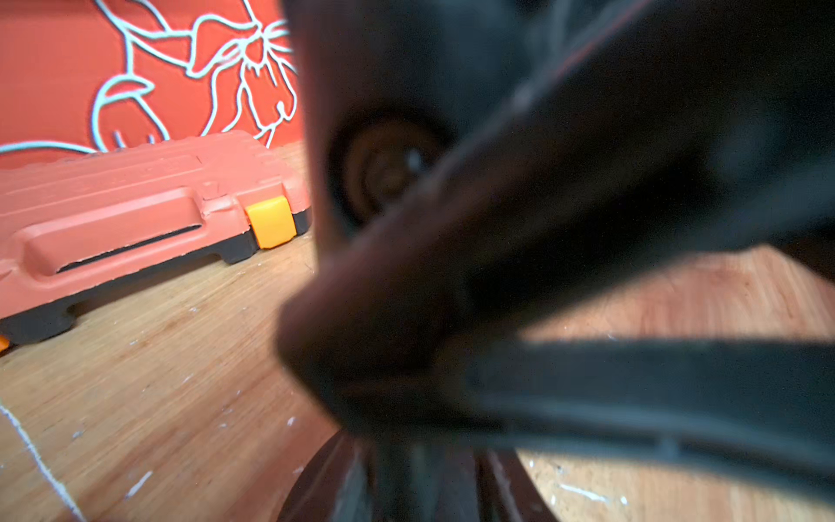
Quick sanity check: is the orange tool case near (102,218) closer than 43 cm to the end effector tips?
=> yes
